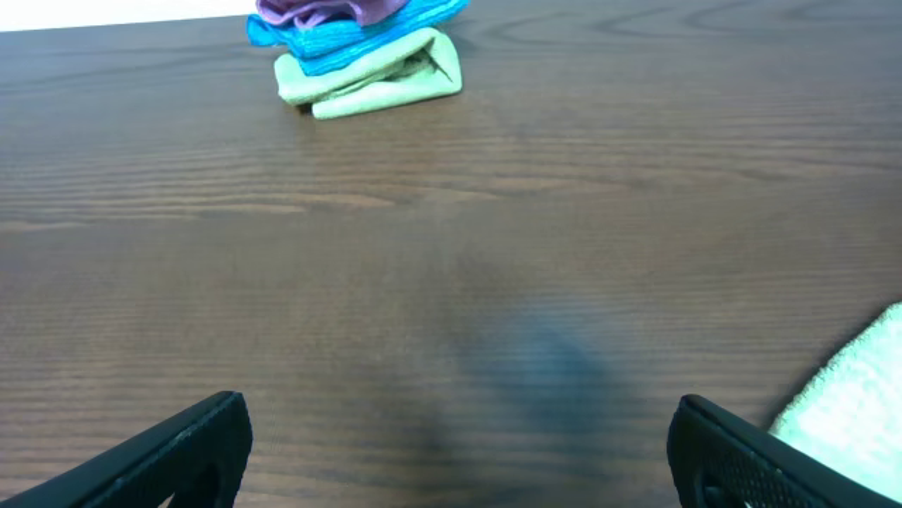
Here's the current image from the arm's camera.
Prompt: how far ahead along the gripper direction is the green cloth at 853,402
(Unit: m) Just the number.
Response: 0.086

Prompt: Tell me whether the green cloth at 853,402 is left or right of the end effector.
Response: right

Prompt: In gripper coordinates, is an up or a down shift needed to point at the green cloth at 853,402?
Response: down

